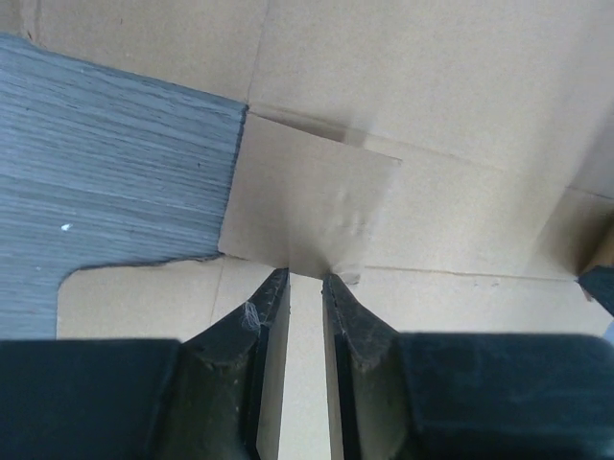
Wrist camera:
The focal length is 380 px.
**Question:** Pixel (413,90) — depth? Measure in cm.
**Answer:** Roughly 15.2 cm.

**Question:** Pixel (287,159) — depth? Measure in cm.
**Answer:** Roughly 14.4 cm.

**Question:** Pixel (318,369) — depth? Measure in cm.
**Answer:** Roughly 20.8 cm.

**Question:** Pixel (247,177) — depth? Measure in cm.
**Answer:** Roughly 14.3 cm.

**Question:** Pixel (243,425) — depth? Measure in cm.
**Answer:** Roughly 6.0 cm.

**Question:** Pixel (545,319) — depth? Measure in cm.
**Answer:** Roughly 27.6 cm.

